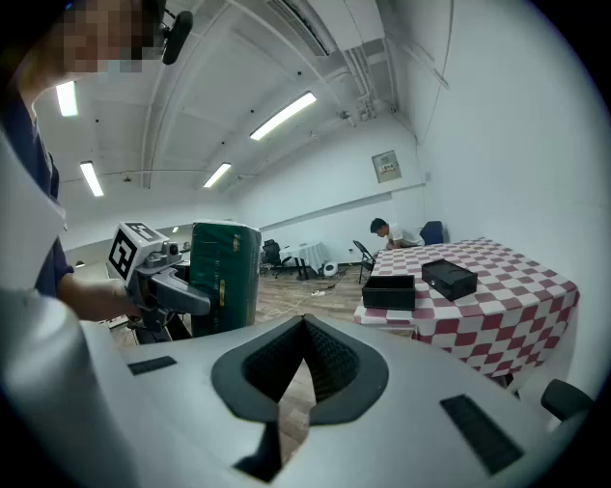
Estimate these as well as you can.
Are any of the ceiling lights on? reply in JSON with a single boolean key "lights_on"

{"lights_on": true}

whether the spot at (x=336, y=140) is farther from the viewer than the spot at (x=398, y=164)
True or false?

true

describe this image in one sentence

A wide-angle view past a gripper's jaws shows a white room where someone on the left holds another gripper with a marker cube next to a dark green object, with two black boxes on a checkered tablecloth to the right and a person sitting in the background.

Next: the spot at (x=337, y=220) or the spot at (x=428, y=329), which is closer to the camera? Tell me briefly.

The closer one is the spot at (x=428, y=329).

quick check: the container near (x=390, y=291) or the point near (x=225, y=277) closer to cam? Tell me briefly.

Should be the point near (x=225, y=277).

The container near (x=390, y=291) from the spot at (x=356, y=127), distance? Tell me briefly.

3.41m

